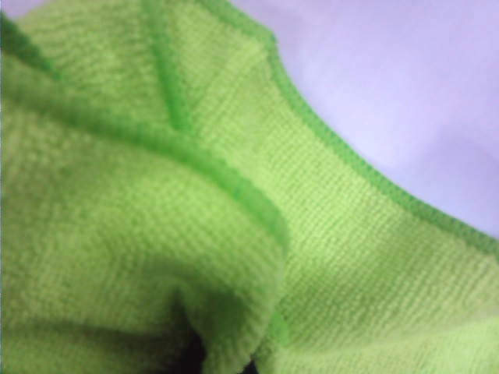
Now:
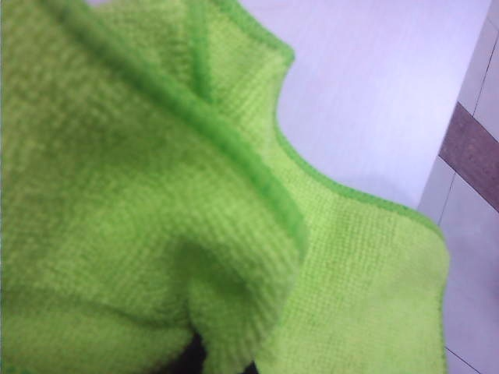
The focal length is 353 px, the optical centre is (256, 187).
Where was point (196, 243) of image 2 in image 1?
moved
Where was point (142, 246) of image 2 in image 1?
moved
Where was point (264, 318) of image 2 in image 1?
moved
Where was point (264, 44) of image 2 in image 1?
moved
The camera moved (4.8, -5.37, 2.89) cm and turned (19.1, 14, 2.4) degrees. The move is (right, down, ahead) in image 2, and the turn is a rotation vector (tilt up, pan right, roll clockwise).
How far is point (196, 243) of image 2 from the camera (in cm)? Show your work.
Match in image 1: it moved, so can't triangulate
Depth ~ 8.7 cm
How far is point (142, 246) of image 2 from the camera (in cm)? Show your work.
Match in image 1: it moved, so can't triangulate
Depth ~ 8.9 cm
